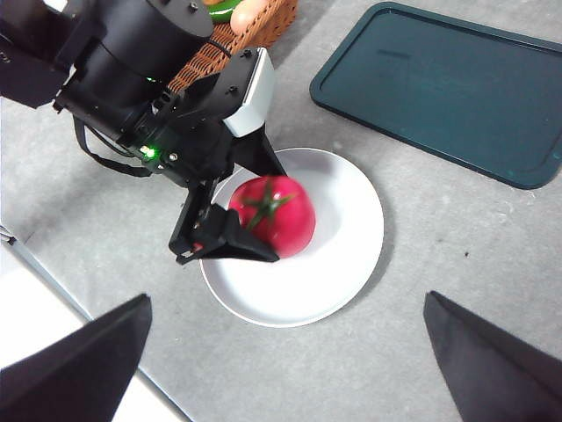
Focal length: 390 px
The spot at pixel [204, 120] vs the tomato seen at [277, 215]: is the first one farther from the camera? no
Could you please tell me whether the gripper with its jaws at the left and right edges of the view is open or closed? It is open.
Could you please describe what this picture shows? A black robotic gripper holds a red tomato over a white plate, with a dark green tray and a wicker basket of produce nearby.
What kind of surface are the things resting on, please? A mottled grey surface.
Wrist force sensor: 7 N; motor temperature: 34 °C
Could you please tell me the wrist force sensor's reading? The wrist force sensor reads 7 N.
